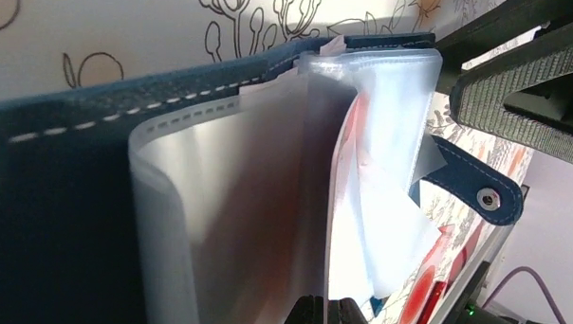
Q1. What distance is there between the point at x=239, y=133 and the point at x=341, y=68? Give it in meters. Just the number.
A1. 0.033

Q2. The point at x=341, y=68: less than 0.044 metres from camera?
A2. No

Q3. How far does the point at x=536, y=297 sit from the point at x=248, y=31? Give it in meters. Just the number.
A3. 0.842

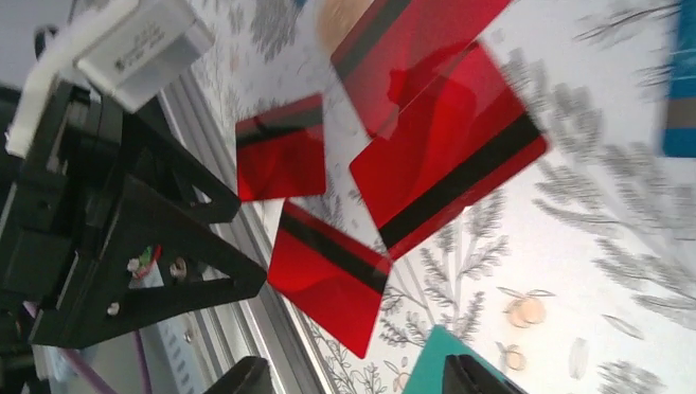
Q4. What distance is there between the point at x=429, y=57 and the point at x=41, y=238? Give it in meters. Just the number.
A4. 0.159

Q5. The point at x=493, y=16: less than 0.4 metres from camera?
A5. Yes

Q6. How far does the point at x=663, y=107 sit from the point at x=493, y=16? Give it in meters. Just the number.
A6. 0.069

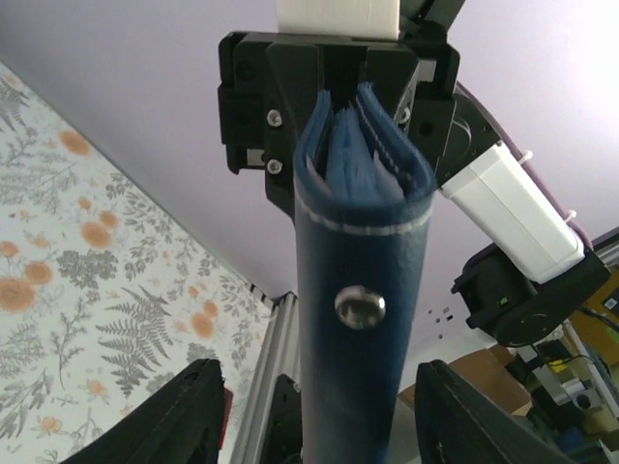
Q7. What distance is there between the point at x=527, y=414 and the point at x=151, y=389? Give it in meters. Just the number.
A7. 0.877

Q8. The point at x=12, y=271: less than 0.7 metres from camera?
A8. Yes

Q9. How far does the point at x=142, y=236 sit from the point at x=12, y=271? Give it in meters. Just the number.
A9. 0.202

